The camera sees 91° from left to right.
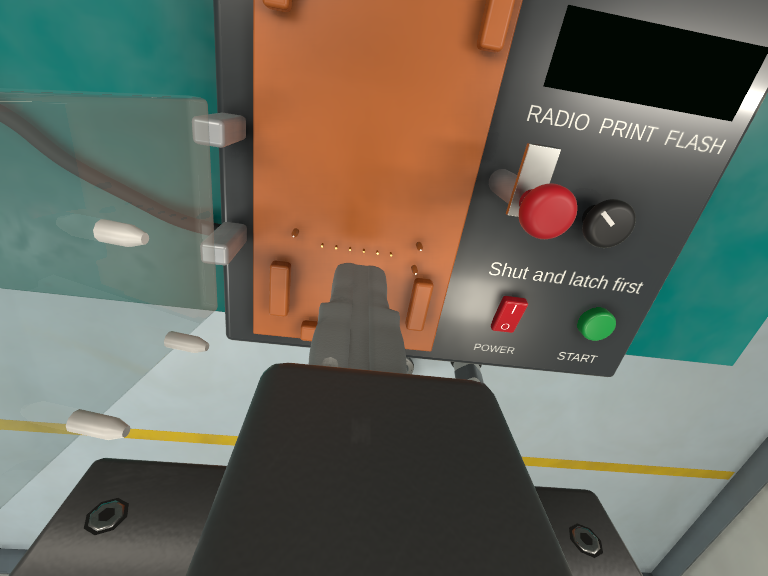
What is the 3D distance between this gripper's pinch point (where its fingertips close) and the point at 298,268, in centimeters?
4.5

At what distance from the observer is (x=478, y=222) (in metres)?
0.20

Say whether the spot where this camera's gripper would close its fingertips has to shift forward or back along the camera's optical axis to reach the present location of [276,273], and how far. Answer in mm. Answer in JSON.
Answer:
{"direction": "forward", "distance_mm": 21}

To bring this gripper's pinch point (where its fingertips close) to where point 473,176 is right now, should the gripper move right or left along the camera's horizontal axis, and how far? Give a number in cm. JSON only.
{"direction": "right", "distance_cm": 5.4}

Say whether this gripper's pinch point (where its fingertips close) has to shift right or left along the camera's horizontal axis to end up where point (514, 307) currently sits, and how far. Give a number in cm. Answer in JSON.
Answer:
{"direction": "right", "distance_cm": 8.4}

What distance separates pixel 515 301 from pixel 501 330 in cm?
2.2

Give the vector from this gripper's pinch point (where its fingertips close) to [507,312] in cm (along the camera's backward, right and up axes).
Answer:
(-4.6, 8.1, -1.7)

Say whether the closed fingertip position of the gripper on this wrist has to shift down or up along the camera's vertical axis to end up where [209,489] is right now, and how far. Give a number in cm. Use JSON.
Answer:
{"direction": "down", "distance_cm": 3.2}

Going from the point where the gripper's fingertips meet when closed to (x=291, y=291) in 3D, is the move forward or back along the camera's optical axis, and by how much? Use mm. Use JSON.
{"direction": "forward", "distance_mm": 35}

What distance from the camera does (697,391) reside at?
1.36 metres

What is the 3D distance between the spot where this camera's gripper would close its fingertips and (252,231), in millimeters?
67

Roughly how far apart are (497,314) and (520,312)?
0.01 m

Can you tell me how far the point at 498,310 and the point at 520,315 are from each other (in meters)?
0.01

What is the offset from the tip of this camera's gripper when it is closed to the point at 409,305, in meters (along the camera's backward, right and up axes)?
(-0.038, 0.025, -0.012)

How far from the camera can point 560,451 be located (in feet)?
4.84

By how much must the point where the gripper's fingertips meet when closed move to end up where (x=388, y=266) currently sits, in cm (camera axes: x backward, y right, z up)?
(-3.1, 1.3, 0.8)

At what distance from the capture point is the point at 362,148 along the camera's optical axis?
0.17m

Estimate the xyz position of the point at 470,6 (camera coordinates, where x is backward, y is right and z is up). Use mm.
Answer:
(-150, 34, 111)

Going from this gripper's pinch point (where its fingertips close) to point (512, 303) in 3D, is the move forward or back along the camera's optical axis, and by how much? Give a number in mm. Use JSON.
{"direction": "forward", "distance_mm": 42}

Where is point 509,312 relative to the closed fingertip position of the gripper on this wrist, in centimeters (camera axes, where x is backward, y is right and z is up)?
(-4.7, 8.2, -1.7)
